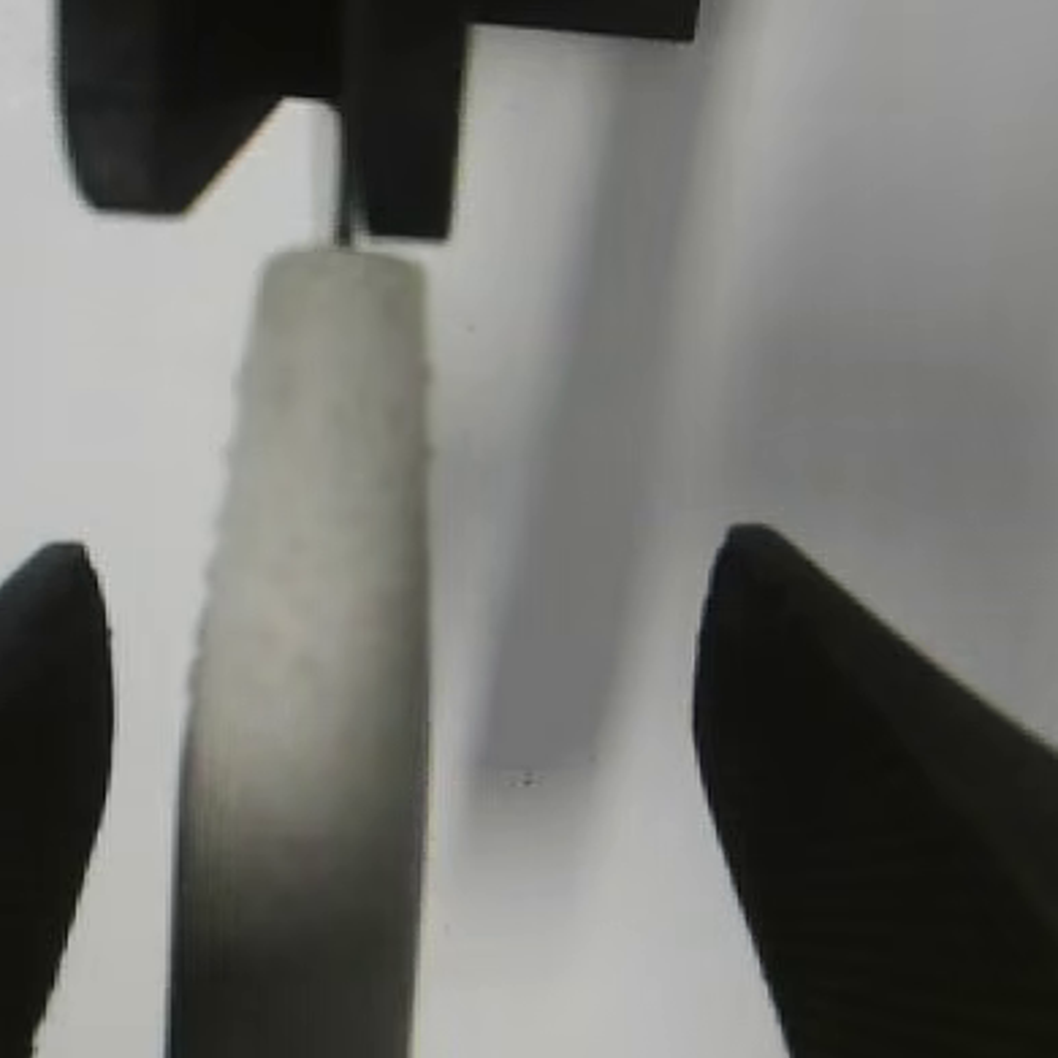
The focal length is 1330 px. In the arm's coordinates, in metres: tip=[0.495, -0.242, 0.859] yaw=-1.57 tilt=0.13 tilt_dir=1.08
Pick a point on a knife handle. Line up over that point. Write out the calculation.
Knife handle: pixel (310, 660)
Going straight down, the gripper lands at: (406, 646)
Offset right in the image ~ -0.002 m
Offset up in the image ~ 0.023 m
Image right, in the arm's axes = (cos(yaw), sin(yaw)) = (cos(-1.57), sin(-1.57)) = (0.001, -1.000)
Image up, in the arm's axes = (-sin(yaw), cos(yaw)) = (1.000, 0.001)
Move = offset right * image right + offset up * image up = -0.002 * (0.001, -1.000) + 0.023 * (1.000, 0.001) = (0.023, 0.002) m
New position = tip + move = (0.495, -0.242) + (0.023, 0.002) = (0.518, -0.240) m
Length of the move = sqrt(0.023**2 + 0.002**2) = 0.023 m
Lined up before the move (within 0.02 m)? 0.023 >= 0.02, so no
